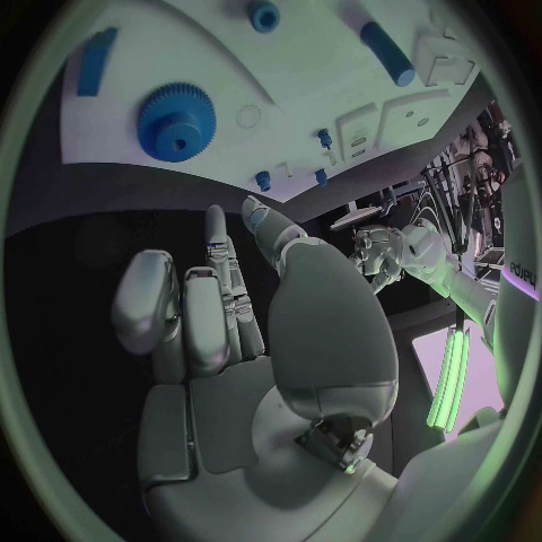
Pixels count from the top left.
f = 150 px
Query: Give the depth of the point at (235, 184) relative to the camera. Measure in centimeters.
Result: 22.6
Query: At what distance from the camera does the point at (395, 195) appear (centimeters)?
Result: 92.7
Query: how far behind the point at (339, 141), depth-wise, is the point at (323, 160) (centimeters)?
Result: 5.1
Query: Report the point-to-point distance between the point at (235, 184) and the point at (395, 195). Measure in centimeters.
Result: 136.4
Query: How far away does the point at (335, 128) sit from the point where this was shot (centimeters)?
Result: 15.3
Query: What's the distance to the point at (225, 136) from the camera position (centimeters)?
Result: 12.9
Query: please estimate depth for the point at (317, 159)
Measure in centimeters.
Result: 22.5
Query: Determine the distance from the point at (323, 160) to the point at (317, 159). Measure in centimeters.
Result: 1.6
